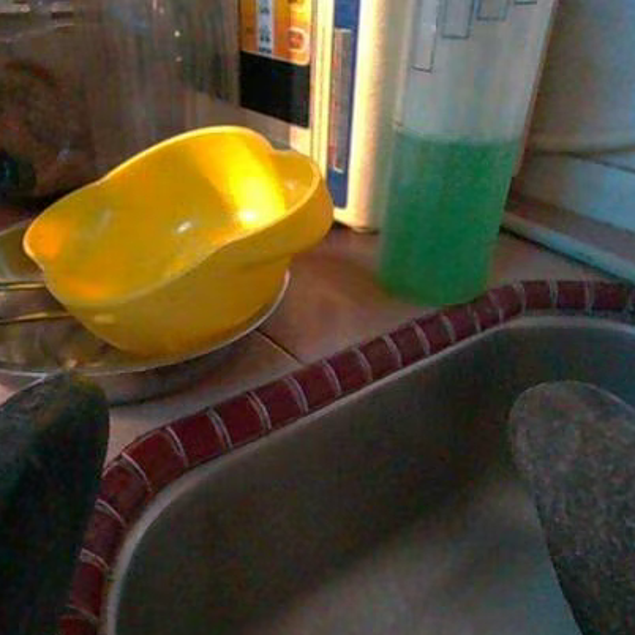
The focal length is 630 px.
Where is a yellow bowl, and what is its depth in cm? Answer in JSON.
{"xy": [168, 251], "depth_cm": 30.5}
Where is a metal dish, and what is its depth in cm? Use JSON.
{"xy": [16, 354], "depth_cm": 26.8}
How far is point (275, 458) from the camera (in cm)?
27.0
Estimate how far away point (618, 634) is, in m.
0.071
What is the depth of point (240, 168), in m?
0.286
